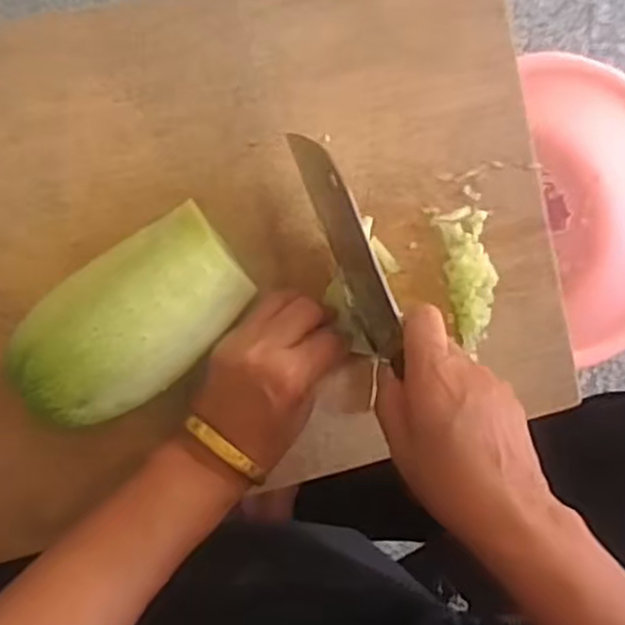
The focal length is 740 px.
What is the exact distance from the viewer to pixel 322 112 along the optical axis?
0.458 m

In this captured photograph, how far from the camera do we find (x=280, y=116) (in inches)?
17.78

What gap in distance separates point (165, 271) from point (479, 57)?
24.5 centimetres

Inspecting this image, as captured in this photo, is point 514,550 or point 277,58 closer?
point 514,550

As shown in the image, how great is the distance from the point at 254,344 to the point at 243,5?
0.666ft

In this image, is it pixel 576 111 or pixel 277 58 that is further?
pixel 576 111

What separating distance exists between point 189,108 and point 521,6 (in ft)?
1.984

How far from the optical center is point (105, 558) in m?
0.342

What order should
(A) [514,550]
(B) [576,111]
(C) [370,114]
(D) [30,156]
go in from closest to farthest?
(A) [514,550]
(D) [30,156]
(C) [370,114]
(B) [576,111]

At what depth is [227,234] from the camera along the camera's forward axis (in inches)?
17.70

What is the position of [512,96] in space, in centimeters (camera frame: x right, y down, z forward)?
(12.3, -13.2, 47.8)

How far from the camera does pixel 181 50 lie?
0.437m

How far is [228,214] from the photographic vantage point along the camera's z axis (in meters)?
0.449

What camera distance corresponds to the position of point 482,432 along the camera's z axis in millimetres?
341

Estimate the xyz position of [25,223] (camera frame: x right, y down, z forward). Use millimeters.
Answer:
(-163, -50, 421)

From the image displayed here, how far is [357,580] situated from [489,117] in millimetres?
290

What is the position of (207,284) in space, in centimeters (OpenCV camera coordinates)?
(-5.3, -1.4, 37.5)

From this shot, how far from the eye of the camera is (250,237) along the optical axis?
1.479ft

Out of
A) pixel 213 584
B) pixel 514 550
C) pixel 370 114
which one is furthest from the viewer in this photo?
pixel 370 114

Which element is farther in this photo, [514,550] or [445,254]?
[445,254]

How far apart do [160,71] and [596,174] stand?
60.3 cm

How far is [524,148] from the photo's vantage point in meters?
0.477

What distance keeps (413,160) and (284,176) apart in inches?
3.25
